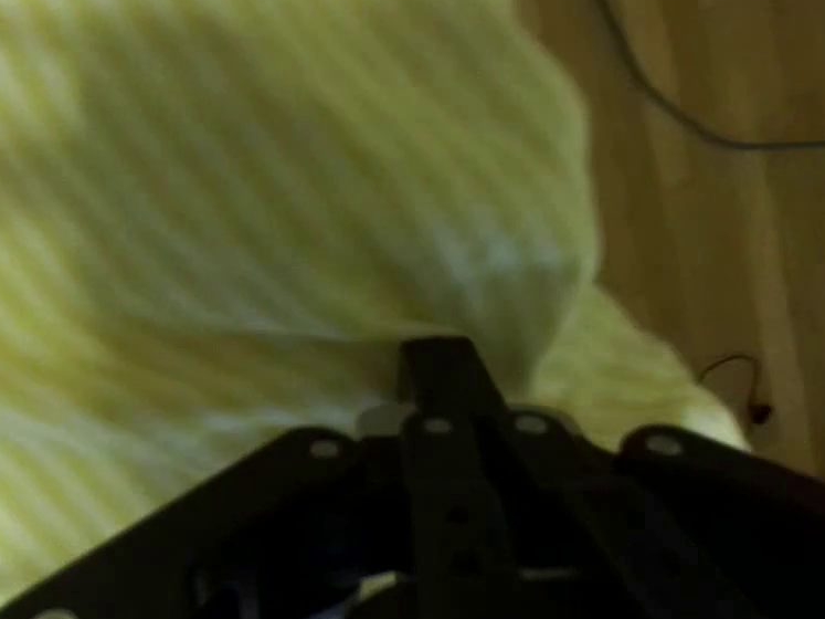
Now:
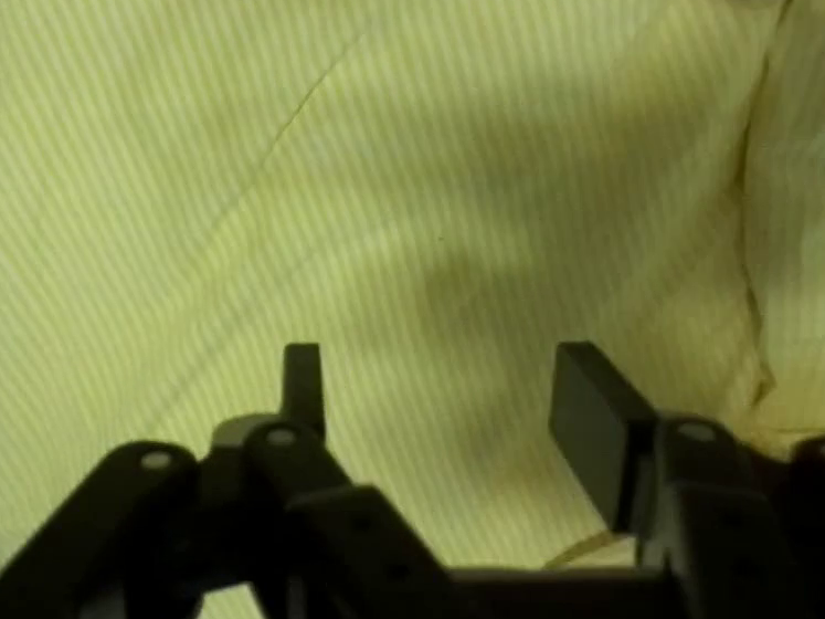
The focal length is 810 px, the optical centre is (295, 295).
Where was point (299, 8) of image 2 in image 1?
out of view
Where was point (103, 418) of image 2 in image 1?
out of view
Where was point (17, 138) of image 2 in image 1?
out of view
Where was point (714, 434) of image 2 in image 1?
on the gripper
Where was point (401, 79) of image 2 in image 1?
out of view
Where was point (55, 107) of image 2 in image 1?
out of view
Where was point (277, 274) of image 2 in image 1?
out of view
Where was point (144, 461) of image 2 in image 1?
on the gripper
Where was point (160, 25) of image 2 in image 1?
out of view
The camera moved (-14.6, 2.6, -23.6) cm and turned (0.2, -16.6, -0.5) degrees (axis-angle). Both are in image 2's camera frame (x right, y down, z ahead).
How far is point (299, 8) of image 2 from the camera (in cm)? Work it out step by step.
Same point in image 1: out of view, so can't triangulate
Depth by eye ≈ 45.7 cm
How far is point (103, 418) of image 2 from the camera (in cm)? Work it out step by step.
Same point in image 1: out of view, so can't triangulate
Depth by eye ≈ 54.6 cm
